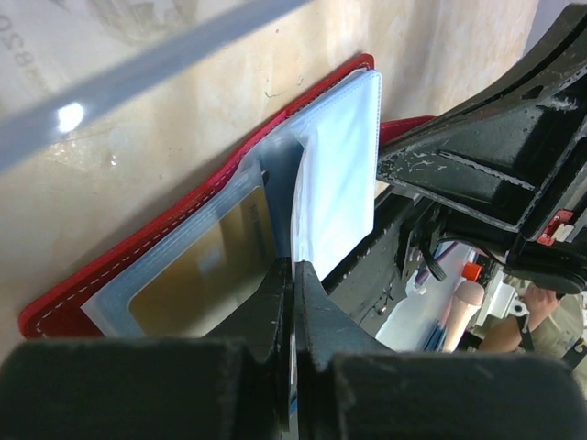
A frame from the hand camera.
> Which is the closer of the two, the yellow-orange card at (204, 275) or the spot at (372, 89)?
yellow-orange card at (204, 275)
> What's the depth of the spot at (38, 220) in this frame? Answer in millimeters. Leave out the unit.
85
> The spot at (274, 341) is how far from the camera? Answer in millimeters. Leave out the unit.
76
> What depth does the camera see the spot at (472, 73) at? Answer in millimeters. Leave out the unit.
330
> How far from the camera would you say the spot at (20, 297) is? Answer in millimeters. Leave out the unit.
88
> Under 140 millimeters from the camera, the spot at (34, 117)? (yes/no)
yes
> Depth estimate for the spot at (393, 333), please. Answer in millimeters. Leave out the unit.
412
